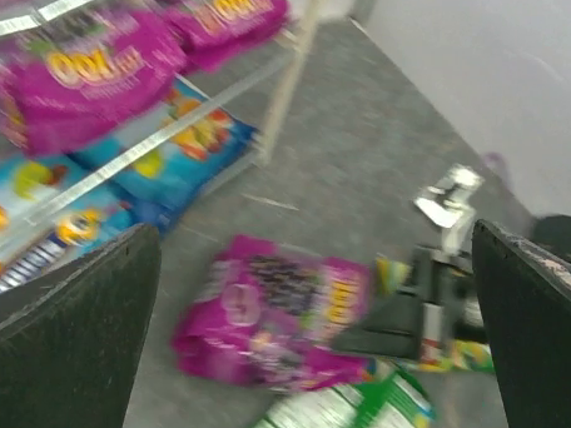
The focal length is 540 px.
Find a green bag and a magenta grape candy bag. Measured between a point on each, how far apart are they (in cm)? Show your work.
Green bag: pixel (343, 426), depth ≈ 49.9 cm
Magenta grape candy bag: pixel (224, 13), depth ≈ 47.5 cm
Gap in the image plane ≈ 38.9 cm
Depth gap = 49.9 - 47.5 = 2.4 cm
Distance = √(gap in the image plane² + depth gap²) = √(38.9² + 2.4²) = 39.0 cm
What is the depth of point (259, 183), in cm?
68.8
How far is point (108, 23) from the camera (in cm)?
40.8
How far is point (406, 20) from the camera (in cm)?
96.8
